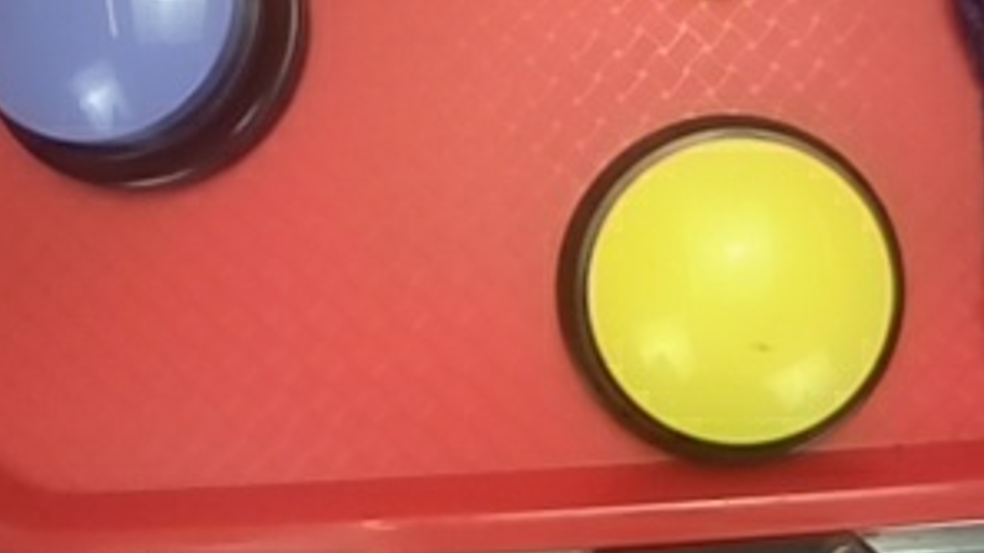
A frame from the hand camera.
<question>If the image were mistakenly rotated a full 360 degrees, which side of centre would the yellow button at column 733, row 286 land on, right or left?</question>
<answer>right</answer>
<question>Shove the lilac-blue button at column 114, row 11 toward the yellow button at column 733, row 286: does it go right or left in this picture?</question>
<answer>right</answer>
